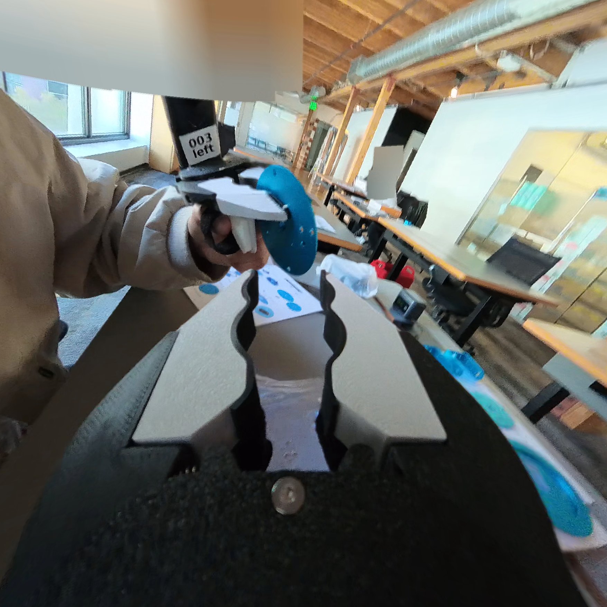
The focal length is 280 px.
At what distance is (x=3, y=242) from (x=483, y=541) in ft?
1.28

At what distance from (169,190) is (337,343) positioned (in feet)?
1.23

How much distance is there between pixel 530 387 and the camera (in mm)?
2366

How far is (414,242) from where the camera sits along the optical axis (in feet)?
6.45

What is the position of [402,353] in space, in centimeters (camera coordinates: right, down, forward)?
(3.0, 1.5, 8.6)

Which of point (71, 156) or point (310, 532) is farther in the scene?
point (71, 156)

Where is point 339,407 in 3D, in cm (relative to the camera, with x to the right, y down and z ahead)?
(0.9, 2.6, 7.0)

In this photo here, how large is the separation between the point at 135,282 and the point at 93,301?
1.43 m

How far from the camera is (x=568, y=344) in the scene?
3.497ft

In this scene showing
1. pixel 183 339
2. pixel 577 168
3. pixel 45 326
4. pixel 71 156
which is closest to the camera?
pixel 183 339

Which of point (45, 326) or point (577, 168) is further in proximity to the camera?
point (577, 168)

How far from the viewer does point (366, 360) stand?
83 millimetres

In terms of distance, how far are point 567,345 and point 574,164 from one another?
4281mm

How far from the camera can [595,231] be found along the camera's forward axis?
348.1 centimetres

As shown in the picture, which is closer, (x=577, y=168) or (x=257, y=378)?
(x=257, y=378)

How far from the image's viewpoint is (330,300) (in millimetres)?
116

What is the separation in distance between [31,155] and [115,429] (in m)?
0.38

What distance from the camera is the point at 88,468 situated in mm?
55

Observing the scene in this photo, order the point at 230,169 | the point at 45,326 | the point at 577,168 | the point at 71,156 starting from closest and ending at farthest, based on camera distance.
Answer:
1. the point at 230,169
2. the point at 45,326
3. the point at 71,156
4. the point at 577,168

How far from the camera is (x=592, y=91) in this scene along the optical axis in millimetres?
3704

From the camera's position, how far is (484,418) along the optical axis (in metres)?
0.07

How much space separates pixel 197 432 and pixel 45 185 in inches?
15.28

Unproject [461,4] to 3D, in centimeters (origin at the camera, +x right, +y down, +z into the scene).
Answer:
(200.4, -383.1, 366.8)
